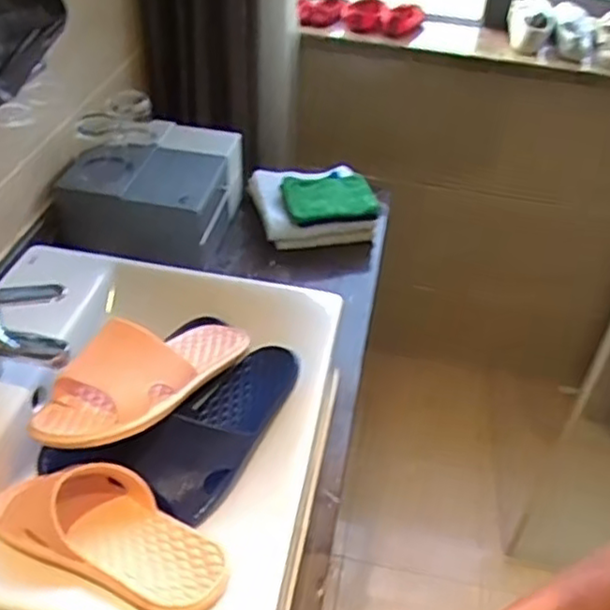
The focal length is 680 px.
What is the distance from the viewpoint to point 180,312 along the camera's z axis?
33.69 inches

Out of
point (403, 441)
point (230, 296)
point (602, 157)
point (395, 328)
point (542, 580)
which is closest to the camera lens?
point (230, 296)

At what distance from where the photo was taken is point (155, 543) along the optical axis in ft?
2.07

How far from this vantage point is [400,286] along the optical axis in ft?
5.41

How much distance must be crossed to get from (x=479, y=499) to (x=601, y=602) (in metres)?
1.73

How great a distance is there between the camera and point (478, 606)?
147.1 centimetres

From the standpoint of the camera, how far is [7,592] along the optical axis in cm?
57.5

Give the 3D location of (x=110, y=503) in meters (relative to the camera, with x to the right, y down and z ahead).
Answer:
(-0.192, 0.196, 0.678)

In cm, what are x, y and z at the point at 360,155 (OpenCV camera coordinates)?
(11.8, -32.0, 143.8)

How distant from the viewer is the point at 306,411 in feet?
2.49

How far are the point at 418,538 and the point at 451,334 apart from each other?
0.74 meters

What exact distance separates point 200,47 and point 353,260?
447 mm

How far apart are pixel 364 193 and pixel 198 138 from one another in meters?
0.28

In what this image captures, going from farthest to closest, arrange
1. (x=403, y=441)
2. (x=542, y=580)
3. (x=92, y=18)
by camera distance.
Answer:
(x=403, y=441) > (x=542, y=580) > (x=92, y=18)

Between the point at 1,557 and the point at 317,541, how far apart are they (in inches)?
12.95

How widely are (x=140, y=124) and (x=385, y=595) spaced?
1.14 metres

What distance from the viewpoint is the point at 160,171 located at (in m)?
1.01

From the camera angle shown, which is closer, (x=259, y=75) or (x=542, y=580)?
(x=259, y=75)

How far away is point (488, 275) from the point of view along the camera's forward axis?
62.36 inches

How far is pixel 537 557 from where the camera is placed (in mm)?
1542

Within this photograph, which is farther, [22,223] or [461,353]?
[461,353]

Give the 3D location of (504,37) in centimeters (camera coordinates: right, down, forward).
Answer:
(34.8, -46.5, 116.3)
